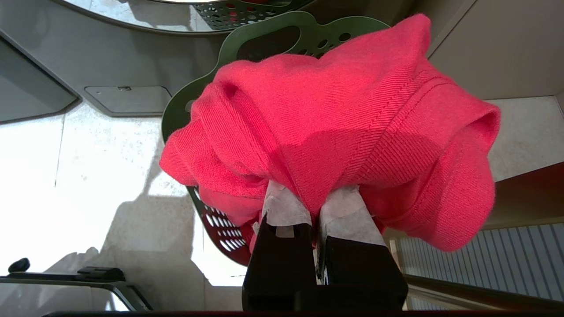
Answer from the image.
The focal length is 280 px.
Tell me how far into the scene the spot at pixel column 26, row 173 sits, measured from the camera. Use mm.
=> 668 millimeters
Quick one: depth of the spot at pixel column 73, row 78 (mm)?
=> 547 millimeters
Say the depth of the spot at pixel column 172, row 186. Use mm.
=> 677 millimeters
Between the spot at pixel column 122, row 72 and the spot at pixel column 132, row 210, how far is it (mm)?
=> 308 millimeters
